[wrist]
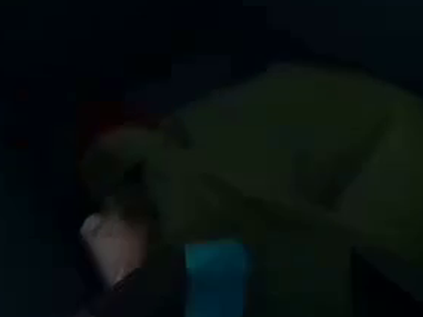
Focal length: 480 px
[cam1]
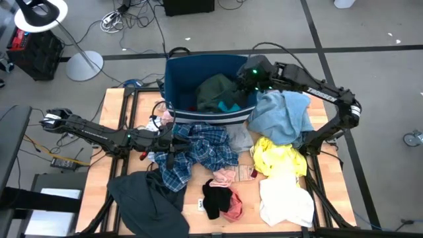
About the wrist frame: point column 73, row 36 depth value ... 368mm
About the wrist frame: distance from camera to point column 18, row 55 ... 351mm
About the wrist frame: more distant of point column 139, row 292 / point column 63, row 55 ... point column 63, row 55
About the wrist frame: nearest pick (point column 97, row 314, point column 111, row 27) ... point column 97, row 314
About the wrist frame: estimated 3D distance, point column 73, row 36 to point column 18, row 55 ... 42mm
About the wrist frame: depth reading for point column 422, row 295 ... 76mm
